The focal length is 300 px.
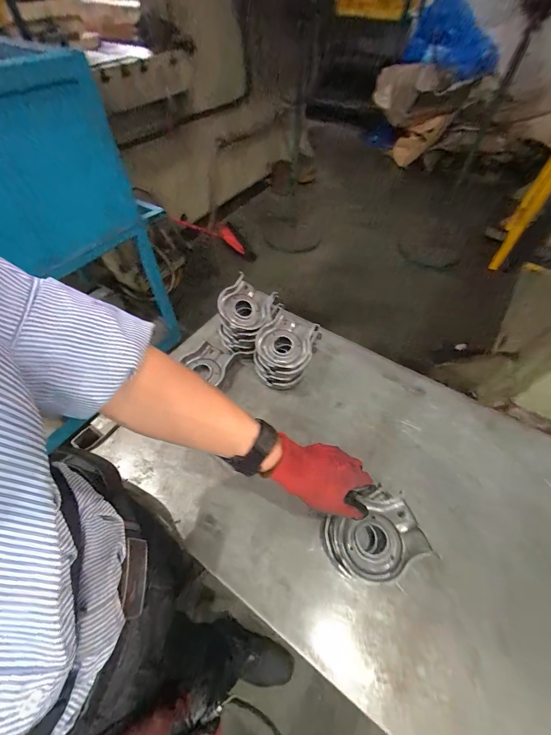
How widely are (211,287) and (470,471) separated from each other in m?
1.978

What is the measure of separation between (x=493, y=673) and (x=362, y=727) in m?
0.829

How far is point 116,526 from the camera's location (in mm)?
313

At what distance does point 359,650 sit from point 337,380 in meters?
0.410

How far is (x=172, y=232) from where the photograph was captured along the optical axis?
6.568 feet

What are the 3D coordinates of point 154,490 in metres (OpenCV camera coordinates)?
(-0.197, 0.200, 0.489)

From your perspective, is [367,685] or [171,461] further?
[171,461]

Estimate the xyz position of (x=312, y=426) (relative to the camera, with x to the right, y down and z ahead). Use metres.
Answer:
(0.070, 0.111, 0.565)

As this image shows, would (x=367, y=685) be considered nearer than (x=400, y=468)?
Yes

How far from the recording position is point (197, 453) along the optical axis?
20.49 inches

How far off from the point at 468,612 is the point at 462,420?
0.955 feet

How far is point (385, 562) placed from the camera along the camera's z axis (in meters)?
0.403

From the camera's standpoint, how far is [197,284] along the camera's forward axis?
215.0 cm

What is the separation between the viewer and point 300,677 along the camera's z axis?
96.9 cm

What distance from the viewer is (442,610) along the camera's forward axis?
0.404 meters

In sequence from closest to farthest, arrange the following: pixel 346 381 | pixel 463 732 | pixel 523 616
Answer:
pixel 463 732, pixel 523 616, pixel 346 381

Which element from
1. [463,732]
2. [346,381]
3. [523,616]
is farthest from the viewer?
[346,381]

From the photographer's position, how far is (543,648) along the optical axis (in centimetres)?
37.9

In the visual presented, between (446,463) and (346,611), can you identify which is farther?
(446,463)

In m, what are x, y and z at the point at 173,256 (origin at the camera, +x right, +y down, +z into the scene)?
(-0.640, -0.698, 1.882)

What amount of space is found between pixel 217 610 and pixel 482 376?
1.215 m

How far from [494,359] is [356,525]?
0.987 m

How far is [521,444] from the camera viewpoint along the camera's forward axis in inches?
20.30
